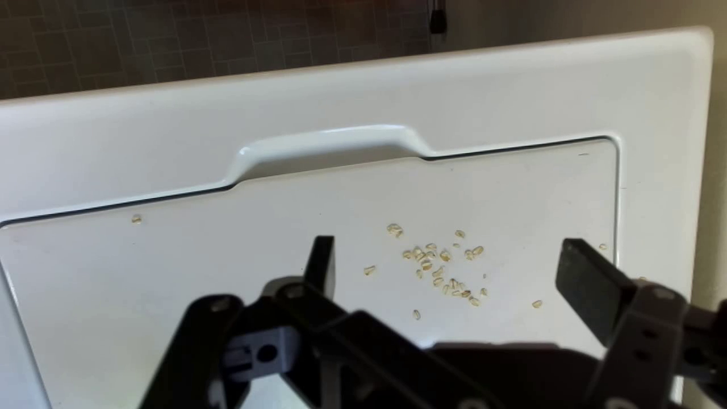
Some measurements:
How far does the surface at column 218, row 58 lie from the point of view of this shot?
42.5 in

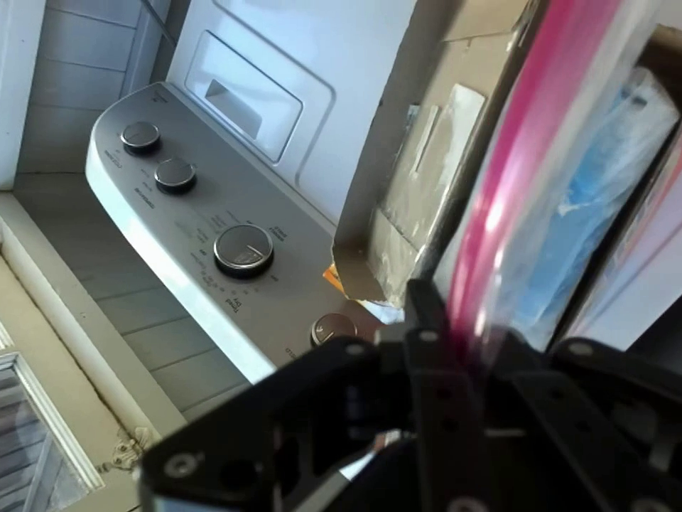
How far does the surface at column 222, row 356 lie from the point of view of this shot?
33.7 in

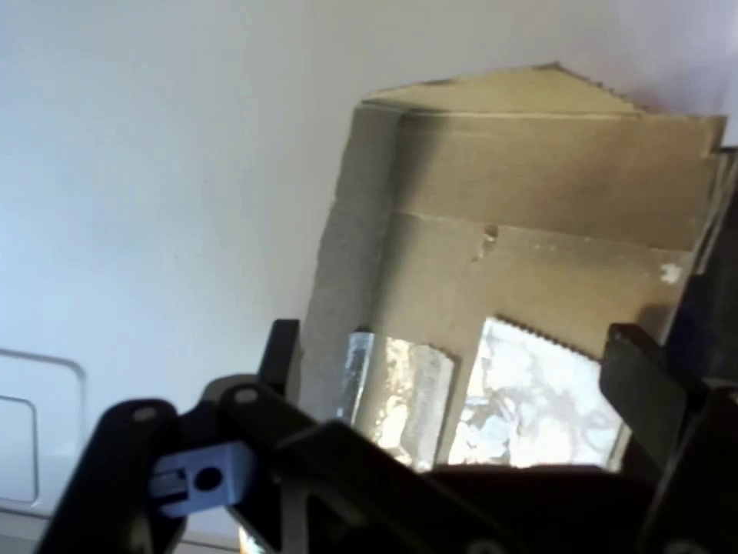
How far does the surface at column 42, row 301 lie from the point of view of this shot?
15.6 in

